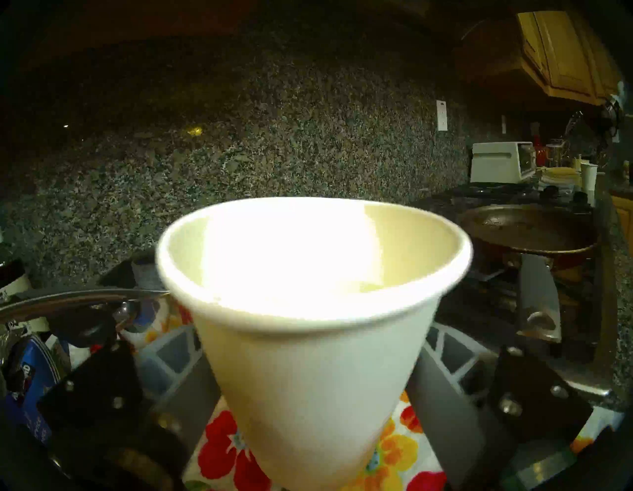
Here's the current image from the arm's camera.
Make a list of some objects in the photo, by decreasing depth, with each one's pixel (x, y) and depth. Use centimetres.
1. white toaster oven: [511, 162], 87.7 cm
2. white wall outlet: [442, 123], 84.6 cm
3. frying pan: [537, 240], 32.4 cm
4. floral cloth: [156, 318], 19.5 cm
5. floral cloth: [403, 458], 13.4 cm

